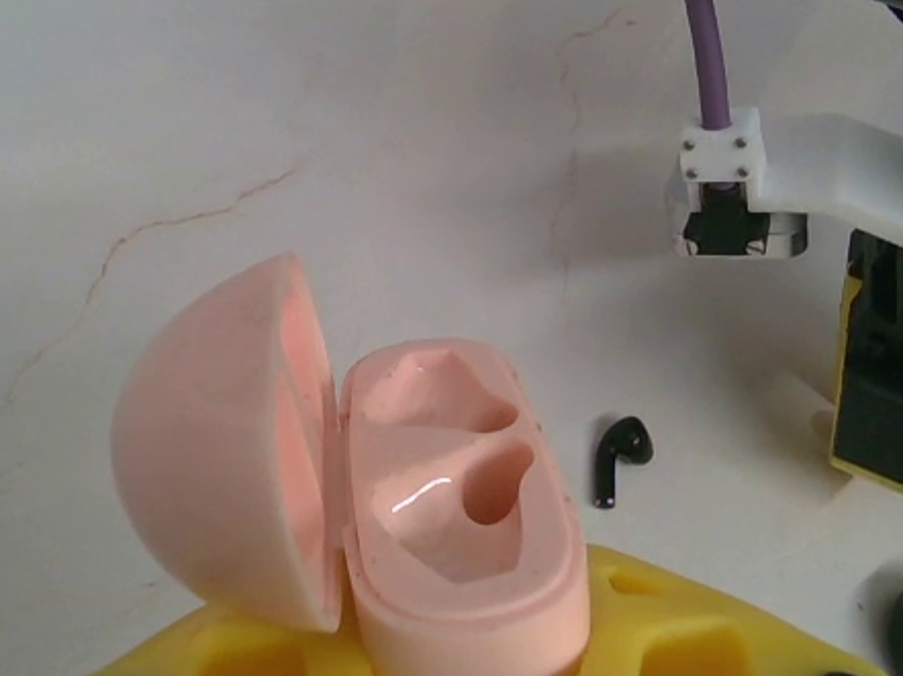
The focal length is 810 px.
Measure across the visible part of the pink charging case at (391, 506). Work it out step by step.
Actual size ≈ 4.8 cm
Edges: (162, 332), (580, 650)
Size in pixels = √((580 - 162)² + (650 - 332)²) = 525 px
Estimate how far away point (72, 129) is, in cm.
28.0
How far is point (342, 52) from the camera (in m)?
0.349
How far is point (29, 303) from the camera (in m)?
0.235
